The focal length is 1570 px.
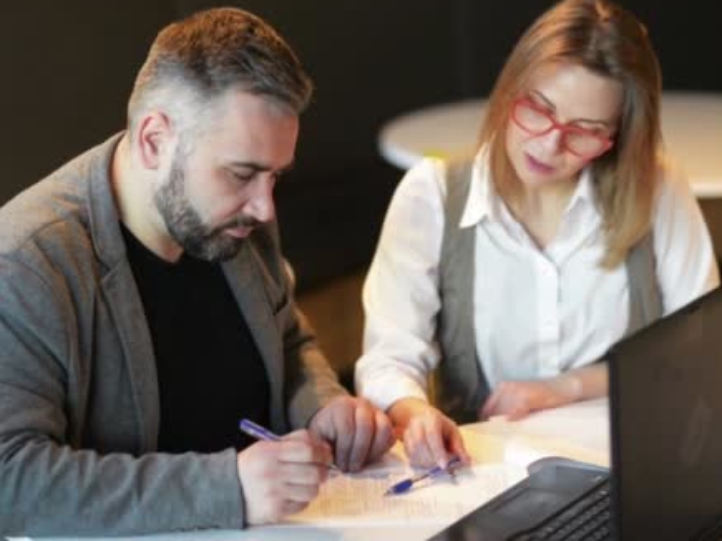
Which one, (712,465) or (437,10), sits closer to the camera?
(712,465)

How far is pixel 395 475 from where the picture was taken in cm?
207

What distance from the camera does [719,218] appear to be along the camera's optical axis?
5.63 meters

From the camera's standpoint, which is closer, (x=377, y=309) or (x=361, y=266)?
(x=377, y=309)

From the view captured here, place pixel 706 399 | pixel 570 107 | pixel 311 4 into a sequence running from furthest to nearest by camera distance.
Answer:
pixel 311 4, pixel 570 107, pixel 706 399

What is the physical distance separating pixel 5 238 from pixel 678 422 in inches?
32.8

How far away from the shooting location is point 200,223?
1.99m

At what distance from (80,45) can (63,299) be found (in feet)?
8.53

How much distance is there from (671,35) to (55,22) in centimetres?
224

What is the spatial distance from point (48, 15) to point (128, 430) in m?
2.50

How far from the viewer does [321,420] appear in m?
2.15

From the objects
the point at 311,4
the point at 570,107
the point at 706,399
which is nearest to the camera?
the point at 706,399

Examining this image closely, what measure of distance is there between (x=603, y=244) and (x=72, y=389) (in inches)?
39.7

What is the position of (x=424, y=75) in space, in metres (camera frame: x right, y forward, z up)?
(0.21, 5.18, 0.64)

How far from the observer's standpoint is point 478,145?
2.59 meters

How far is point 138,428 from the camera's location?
6.74 feet

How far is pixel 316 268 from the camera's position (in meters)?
4.87

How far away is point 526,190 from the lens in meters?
2.61

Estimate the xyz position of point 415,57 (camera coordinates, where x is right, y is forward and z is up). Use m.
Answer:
(0.18, 5.14, 0.70)

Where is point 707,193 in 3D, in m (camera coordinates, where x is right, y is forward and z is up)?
(0.78, 3.56, 0.17)

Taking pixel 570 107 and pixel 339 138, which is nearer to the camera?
pixel 570 107

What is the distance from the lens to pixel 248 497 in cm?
186

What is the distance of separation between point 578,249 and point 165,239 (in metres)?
0.79
